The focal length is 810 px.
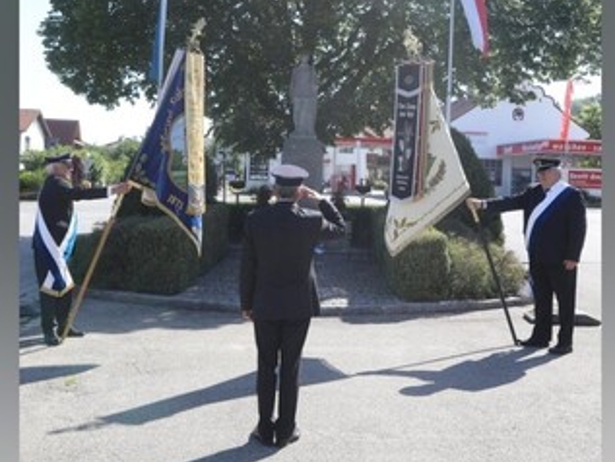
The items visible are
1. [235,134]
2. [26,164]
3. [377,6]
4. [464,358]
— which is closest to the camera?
[464,358]

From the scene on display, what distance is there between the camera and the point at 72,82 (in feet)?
60.8

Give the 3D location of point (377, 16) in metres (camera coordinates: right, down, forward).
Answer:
(1.45, -4.45, 16.64)

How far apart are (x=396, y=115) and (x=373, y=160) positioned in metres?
42.5

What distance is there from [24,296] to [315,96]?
740 centimetres

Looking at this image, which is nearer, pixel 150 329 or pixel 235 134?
pixel 150 329

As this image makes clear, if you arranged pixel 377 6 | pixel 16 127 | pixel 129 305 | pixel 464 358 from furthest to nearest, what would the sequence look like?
pixel 377 6 > pixel 129 305 > pixel 464 358 > pixel 16 127

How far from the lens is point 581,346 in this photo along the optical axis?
8.07m

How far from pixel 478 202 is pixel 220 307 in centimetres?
364

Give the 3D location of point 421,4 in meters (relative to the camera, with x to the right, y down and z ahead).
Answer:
(2.22, -4.38, 15.52)

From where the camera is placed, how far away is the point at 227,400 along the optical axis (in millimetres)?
6246

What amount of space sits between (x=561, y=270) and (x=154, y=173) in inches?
158

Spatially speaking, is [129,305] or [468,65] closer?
[129,305]

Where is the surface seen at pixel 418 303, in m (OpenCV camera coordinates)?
(1.36, 0.89, 10.06)

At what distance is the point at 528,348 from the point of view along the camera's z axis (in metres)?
7.98

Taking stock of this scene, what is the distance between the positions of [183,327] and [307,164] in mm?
7209

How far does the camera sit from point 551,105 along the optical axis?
134 feet

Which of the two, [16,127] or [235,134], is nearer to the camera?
[16,127]

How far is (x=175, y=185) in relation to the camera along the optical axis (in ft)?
24.1

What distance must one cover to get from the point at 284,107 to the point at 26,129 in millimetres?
40321

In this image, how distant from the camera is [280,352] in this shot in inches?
217

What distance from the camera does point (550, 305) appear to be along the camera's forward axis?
323 inches

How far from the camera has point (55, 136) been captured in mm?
61267
